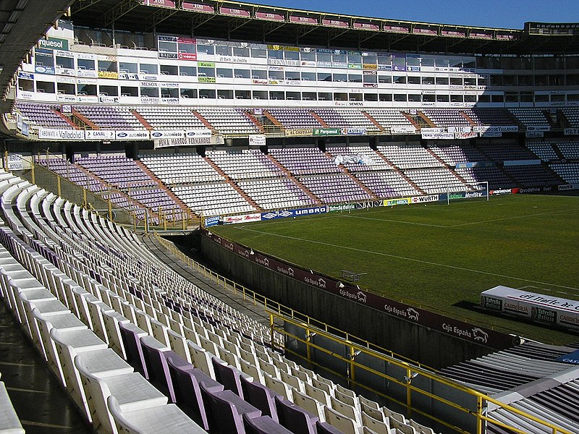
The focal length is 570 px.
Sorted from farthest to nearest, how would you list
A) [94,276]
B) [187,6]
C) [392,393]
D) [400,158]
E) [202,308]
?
[400,158], [187,6], [202,308], [94,276], [392,393]

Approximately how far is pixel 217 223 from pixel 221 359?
36994mm

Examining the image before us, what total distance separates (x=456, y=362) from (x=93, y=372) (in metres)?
14.0

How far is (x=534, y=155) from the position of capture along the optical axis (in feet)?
224

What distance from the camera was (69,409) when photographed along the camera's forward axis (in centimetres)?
544

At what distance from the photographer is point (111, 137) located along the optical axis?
47781mm

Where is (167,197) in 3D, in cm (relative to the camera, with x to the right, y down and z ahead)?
(-991, -162, 4672)

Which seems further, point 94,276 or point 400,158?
point 400,158

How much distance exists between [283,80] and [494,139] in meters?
27.8

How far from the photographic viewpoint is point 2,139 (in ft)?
134

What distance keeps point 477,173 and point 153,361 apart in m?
62.0

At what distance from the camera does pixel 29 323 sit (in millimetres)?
7395

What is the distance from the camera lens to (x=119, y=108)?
52844 mm

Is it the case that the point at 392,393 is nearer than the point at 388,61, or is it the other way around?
the point at 392,393

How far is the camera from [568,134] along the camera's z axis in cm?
6938

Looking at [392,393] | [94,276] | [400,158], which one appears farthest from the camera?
[400,158]

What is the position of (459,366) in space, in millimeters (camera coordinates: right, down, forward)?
(3946, 3460, 13305)

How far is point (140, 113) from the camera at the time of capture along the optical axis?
53250mm

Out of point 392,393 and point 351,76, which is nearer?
point 392,393

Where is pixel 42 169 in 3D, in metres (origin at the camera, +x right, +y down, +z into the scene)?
(-16.09, -3.09, 37.41)

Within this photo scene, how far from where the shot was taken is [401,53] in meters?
68.2

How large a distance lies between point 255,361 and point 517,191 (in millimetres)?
58582

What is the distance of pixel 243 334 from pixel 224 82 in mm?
46838
